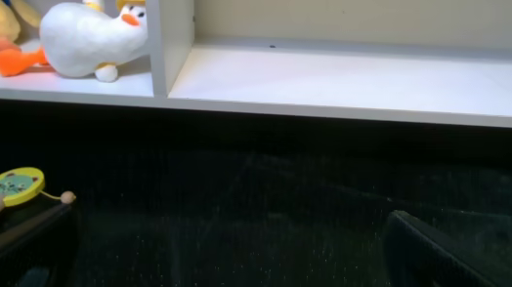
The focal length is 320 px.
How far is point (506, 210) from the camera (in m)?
0.314
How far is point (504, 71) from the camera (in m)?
0.396
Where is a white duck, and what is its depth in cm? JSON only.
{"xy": [92, 42], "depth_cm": 31.2}
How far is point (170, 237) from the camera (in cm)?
27.9
